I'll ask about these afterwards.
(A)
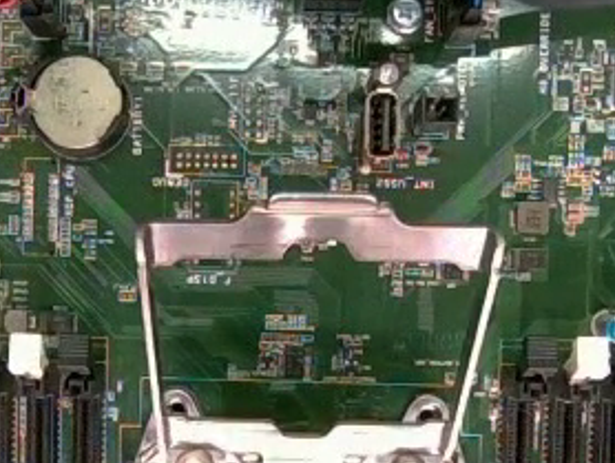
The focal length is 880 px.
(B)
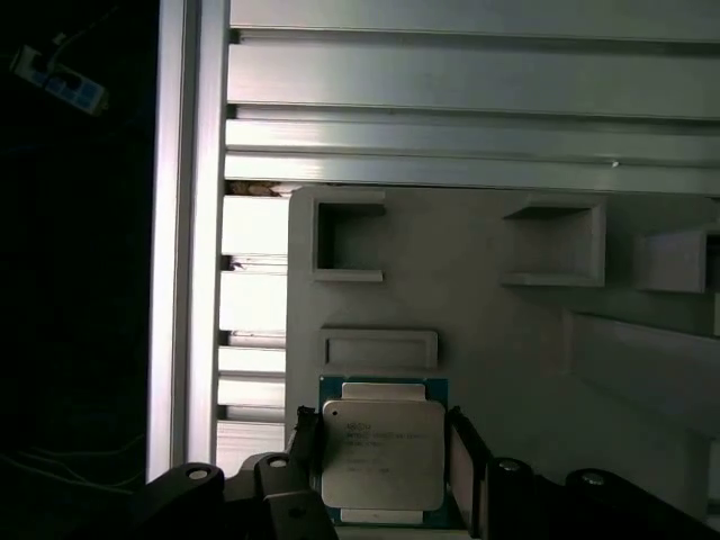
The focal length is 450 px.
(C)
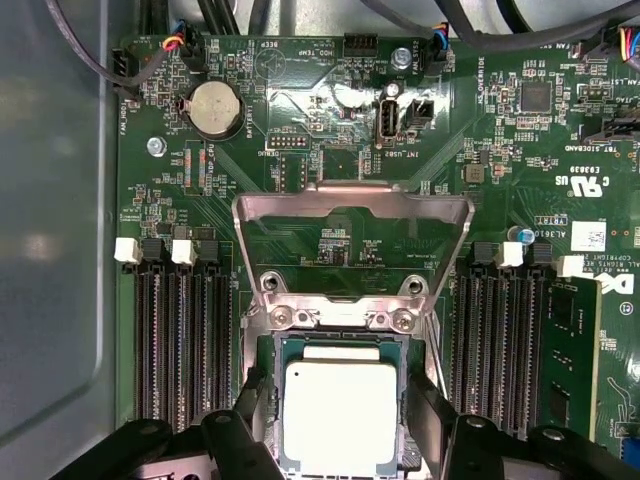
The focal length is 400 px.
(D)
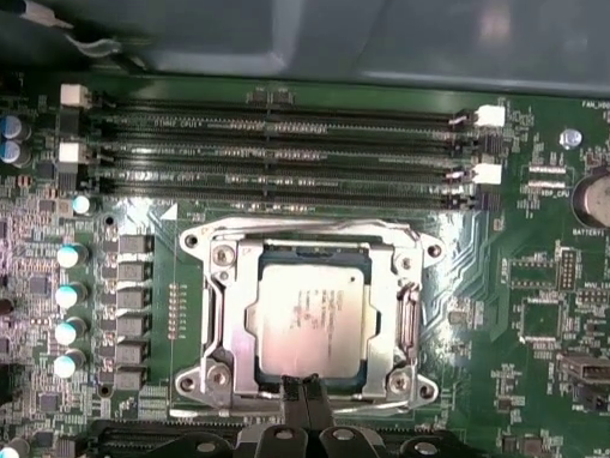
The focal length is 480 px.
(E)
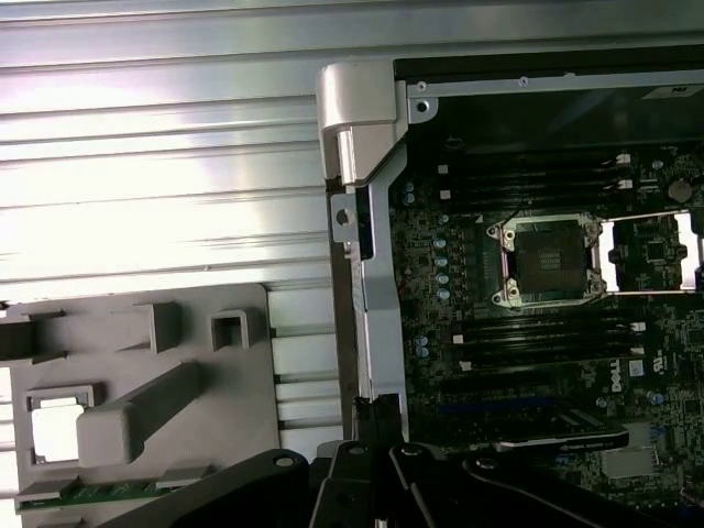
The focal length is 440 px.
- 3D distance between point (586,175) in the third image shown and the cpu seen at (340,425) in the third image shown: 135mm.
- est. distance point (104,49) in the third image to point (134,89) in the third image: 17mm.
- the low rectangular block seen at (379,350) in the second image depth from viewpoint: 218mm.
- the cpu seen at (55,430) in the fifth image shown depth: 347mm.
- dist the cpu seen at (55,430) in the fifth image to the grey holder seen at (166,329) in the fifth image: 123mm.
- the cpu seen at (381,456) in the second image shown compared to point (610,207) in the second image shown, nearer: The cpu seen at (381,456) in the second image shown.
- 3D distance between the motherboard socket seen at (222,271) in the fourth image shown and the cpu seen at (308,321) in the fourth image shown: 38mm.
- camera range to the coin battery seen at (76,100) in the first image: 193mm.
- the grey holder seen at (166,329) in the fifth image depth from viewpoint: 346mm.
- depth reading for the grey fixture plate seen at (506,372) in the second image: 226mm.
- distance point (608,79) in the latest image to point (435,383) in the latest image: 242mm.
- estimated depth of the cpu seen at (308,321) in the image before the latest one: 180mm.
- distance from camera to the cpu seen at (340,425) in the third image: 150mm.
